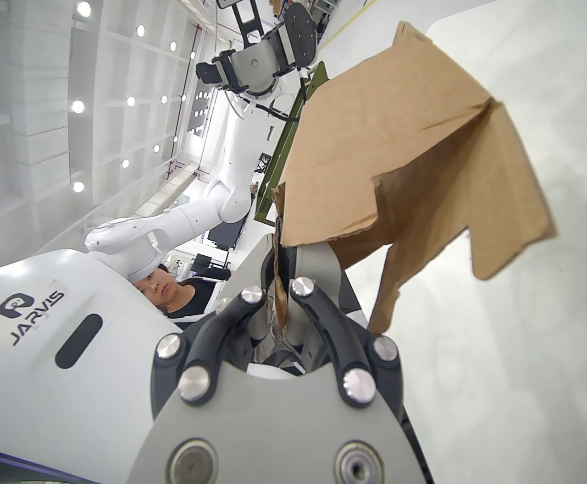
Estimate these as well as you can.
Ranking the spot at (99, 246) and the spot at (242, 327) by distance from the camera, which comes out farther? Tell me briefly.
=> The spot at (99, 246), I'd say.
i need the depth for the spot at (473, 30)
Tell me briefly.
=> Its depth is about 34.8 cm.
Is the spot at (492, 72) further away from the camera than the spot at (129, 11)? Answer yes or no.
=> No
